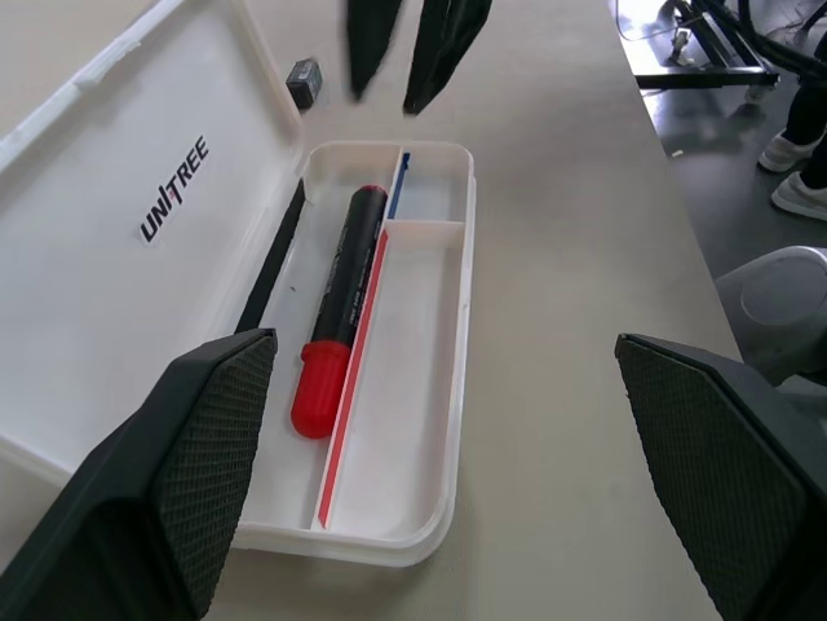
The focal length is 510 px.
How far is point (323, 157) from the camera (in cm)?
27.3
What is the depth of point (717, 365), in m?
0.075
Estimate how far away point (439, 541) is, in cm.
15.2
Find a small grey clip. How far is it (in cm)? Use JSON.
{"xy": [305, 80], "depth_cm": 29.7}
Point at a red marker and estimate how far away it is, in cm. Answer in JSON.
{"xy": [339, 311], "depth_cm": 19.9}
